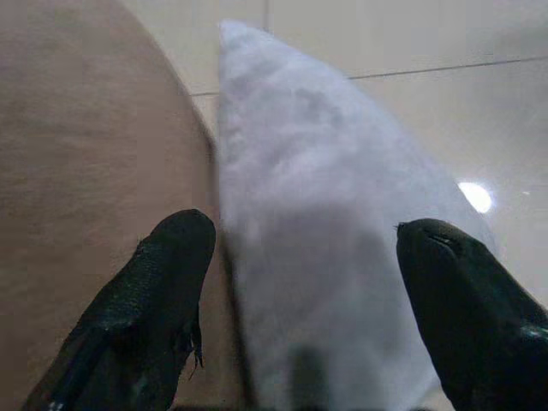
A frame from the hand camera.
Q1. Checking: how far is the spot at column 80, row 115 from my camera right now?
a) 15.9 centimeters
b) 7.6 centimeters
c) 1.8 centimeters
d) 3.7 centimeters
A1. a) 15.9 centimeters

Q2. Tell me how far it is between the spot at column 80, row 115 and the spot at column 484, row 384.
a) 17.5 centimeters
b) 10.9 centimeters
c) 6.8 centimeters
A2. a) 17.5 centimeters

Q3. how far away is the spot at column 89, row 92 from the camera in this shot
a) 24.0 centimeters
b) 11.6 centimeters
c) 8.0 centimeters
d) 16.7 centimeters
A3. d) 16.7 centimeters

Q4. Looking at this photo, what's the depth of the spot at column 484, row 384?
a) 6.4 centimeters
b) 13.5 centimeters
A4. a) 6.4 centimeters

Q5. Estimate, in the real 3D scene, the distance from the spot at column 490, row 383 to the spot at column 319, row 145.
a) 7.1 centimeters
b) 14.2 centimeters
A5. b) 14.2 centimeters

